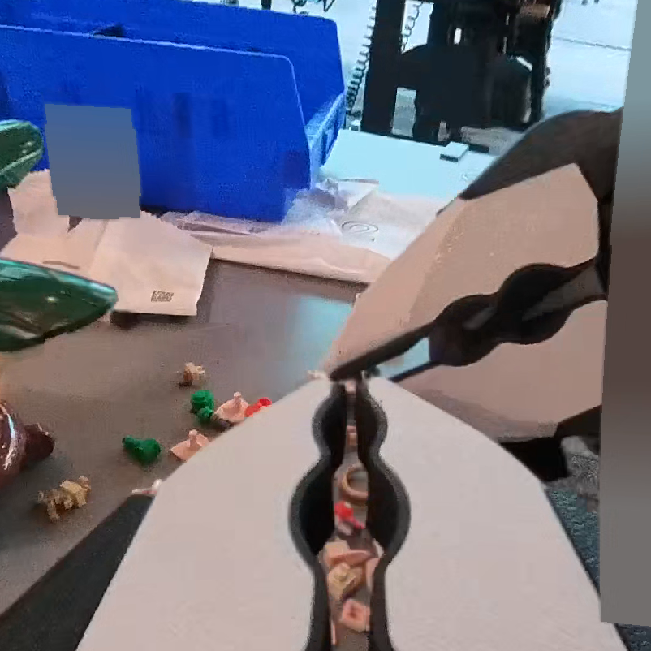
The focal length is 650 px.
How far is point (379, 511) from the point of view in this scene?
0.100 m

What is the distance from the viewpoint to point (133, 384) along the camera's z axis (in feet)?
1.018

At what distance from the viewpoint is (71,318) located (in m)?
0.155

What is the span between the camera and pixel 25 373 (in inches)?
12.25

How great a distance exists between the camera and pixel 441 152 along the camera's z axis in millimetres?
660

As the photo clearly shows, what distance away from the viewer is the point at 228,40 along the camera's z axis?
600 millimetres

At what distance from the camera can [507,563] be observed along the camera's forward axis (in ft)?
0.256

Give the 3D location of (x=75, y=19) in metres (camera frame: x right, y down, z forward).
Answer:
(-0.210, -0.248, 0.615)

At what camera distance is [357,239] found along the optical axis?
458mm

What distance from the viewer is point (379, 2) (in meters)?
1.706
